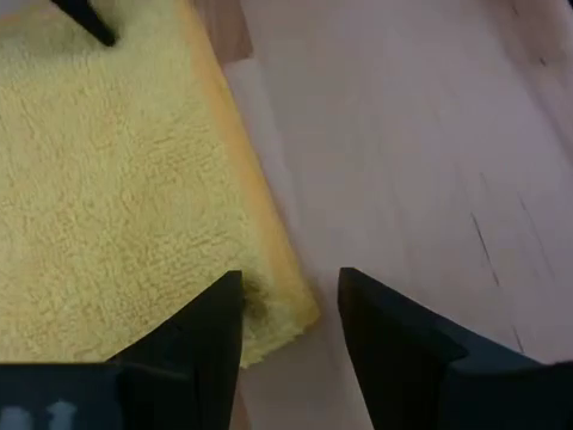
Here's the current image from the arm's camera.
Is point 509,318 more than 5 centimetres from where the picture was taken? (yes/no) yes
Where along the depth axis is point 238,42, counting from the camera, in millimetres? About 140 millimetres from the camera.
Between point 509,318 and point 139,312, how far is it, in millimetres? Estimated: 106 millimetres.
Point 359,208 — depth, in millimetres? Roughly 122 millimetres from the viewpoint.
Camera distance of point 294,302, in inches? Depth: 4.4 inches.
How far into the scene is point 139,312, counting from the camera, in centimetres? It's about 11.4 centimetres away.
